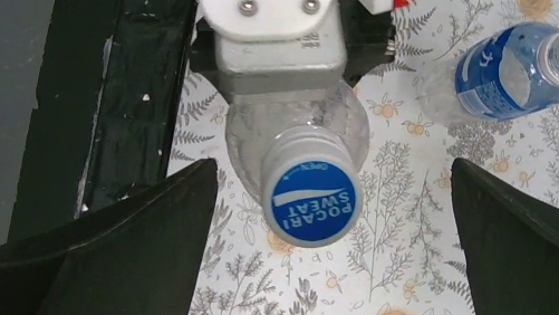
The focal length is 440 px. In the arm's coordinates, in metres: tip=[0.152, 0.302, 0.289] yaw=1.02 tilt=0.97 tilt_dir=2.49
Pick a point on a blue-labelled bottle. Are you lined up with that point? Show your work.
Blue-labelled bottle: pixel (510, 69)
Going straight down, the gripper lands at: (333, 169)
Error right in the image ≈ 0.125 m
Error up in the image ≈ 0.057 m
Image right, in the arm's axes = (cos(yaw), sin(yaw)) = (cos(1.02), sin(1.02)) = (0.523, 0.852)
Image up, in the arm's axes = (-sin(yaw), cos(yaw)) = (-0.852, 0.523)
Move = error right * image right + error up * image up = 0.125 * (0.523, 0.852) + 0.057 * (-0.852, 0.523) = (0.017, 0.136) m
Target = tip + move = (0.152, 0.302) + (0.017, 0.136) = (0.169, 0.438) m
Length of the move = sqrt(0.017^2 + 0.136^2) = 0.137 m
Lined up (within 0.02 m)? 0.137 >= 0.02, so no
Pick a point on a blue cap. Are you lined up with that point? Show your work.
Blue cap: pixel (309, 198)
Going straight down, the gripper lands at: (333, 169)
Error right in the image ≈ -0.010 m
Error up in the image ≈ -0.007 m
Image right, in the arm's axes = (cos(yaw), sin(yaw)) = (cos(1.02), sin(1.02)) = (0.523, 0.852)
Image up, in the arm's axes = (-sin(yaw), cos(yaw)) = (-0.852, 0.523)
Move = error right * image right + error up * image up = -0.010 * (0.523, 0.852) + (-0.007) * (-0.852, 0.523) = (0.001, -0.012) m
Target = tip + move = (0.152, 0.302) + (0.001, -0.012) = (0.153, 0.290) m
Length of the move = sqrt(0.001^2 + (-0.012)^2) = 0.012 m
Lined up (within 0.02 m)? 0.012 < 0.02, so yes
